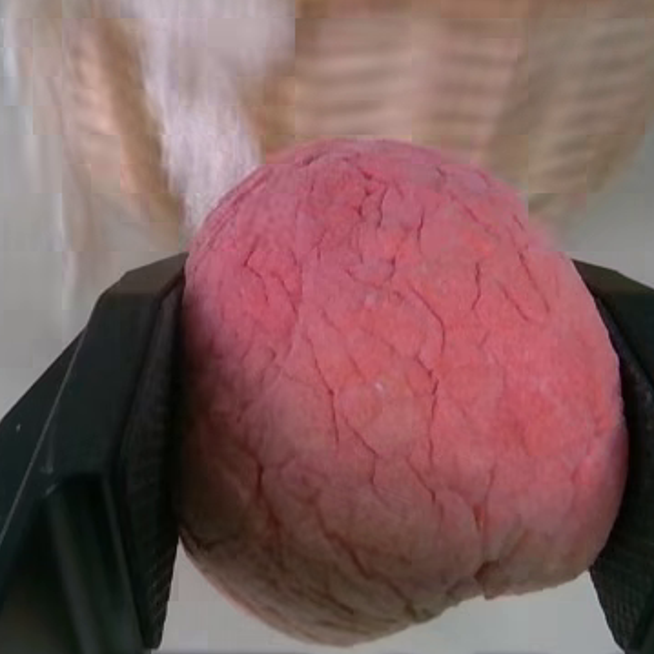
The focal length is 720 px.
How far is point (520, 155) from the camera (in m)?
0.162
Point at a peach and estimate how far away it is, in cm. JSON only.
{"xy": [396, 388], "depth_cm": 6.6}
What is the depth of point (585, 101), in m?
0.157
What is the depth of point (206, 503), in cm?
7.2
